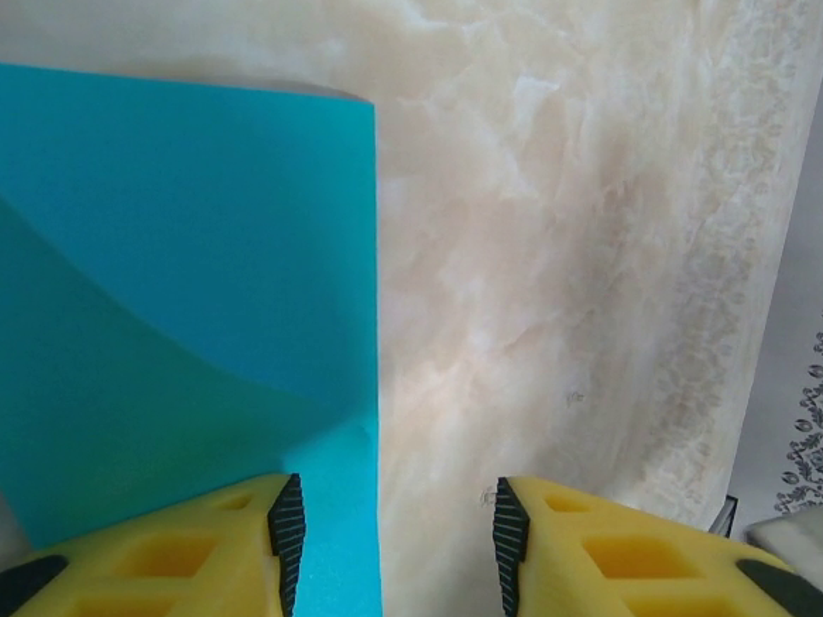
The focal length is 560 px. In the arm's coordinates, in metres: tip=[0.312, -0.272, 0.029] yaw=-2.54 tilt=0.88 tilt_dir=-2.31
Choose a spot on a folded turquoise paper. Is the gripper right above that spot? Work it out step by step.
Folded turquoise paper: at (164, 266)
Where the gripper would land: (332, 466)
Offset right in the picture: about -0.029 m
Offset up in the picture: about 0.043 m
Picture right, in the arm's axes = (cos(yaw), sin(yaw)) = (cos(-2.54), sin(-2.54)) = (-0.824, -0.566)
Picture up, in the arm's axes = (-sin(yaw), cos(yaw)) = (0.566, -0.824)
Move = offset right * picture right + offset up * picture up = -0.029 * (-0.824, -0.566) + 0.043 * (0.566, -0.824) = (0.048, -0.019) m
New position = tip + move = (0.312, -0.272) + (0.048, -0.019) = (0.360, -0.291) m
Distance to move = sqrt(0.048^2 + (-0.019)^2) = 0.052 m
Lined up (within 0.02 m)? 0.052 >= 0.02, so no
